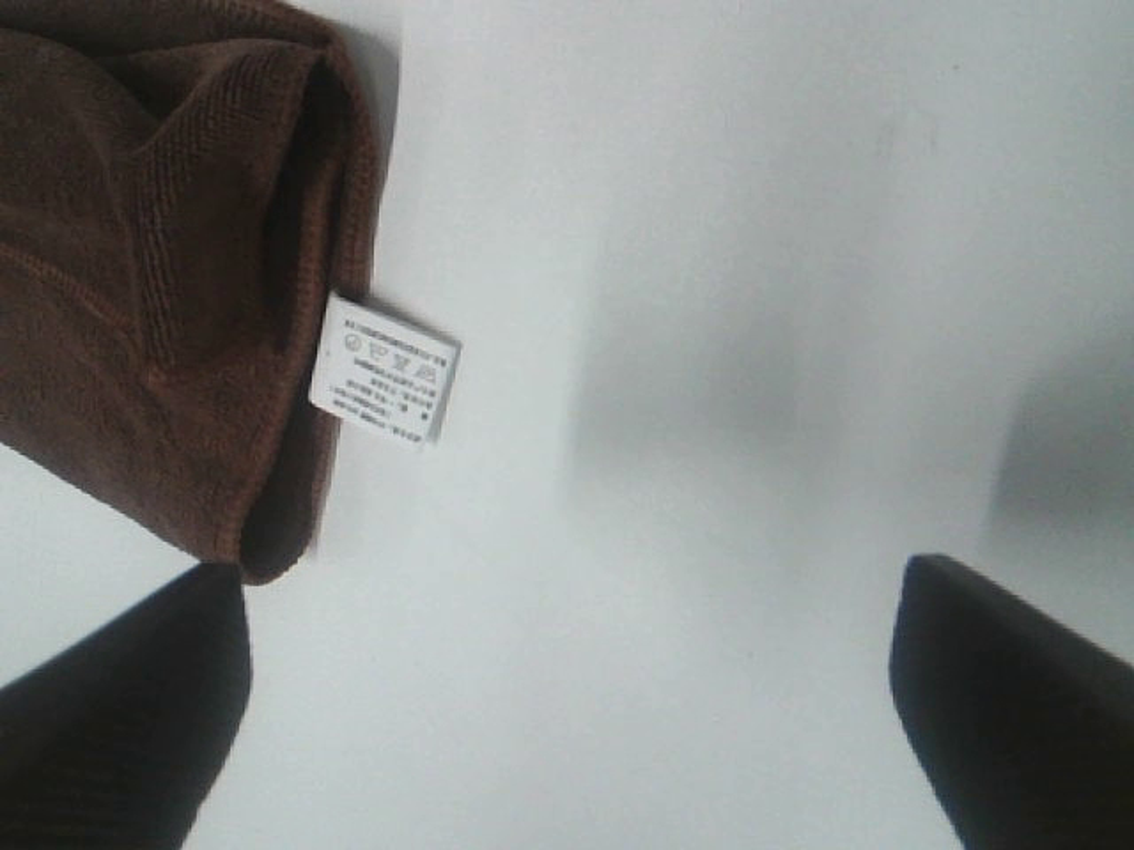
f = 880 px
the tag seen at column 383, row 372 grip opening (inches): 1.2
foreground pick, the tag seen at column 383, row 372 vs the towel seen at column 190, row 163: towel
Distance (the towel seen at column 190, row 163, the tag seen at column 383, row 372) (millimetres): 54
